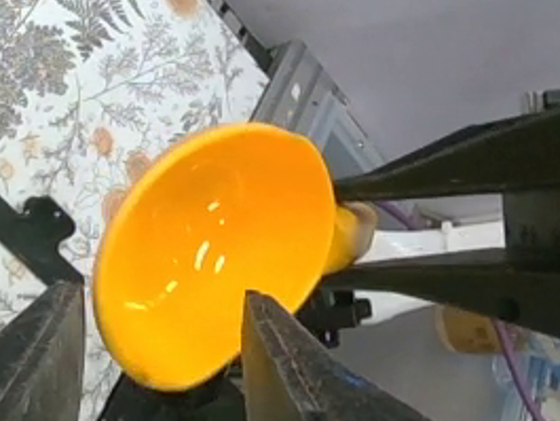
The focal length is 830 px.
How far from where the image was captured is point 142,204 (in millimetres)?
200

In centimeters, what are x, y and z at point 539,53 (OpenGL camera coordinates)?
(22.5, 13.7, -75.8)

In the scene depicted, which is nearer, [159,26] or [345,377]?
[345,377]

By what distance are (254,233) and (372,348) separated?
0.63 meters

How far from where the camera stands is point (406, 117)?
0.87 metres

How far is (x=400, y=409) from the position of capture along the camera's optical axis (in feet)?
0.31

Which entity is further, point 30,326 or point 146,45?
point 146,45

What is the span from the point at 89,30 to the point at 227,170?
0.46 metres

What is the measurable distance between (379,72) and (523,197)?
1.830ft

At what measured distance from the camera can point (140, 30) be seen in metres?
0.68

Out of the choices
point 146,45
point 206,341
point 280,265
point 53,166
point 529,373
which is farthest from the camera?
point 529,373

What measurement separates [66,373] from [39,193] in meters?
0.47

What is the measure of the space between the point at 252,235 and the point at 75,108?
409mm

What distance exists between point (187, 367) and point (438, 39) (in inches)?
24.69

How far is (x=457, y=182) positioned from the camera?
0.872ft

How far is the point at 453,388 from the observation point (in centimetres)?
94.3

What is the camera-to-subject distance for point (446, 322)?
36.90 inches

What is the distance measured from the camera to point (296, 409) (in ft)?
0.30

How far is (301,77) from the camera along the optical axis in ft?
2.74

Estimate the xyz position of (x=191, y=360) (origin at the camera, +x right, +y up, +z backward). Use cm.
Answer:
(-2.3, -3.8, -21.0)

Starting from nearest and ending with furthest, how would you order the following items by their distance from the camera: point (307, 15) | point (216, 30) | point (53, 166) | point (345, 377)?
point (345, 377) < point (53, 166) < point (216, 30) < point (307, 15)

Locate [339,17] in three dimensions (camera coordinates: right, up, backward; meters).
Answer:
(0.054, 0.182, -0.797)

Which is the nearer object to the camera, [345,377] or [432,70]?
[345,377]
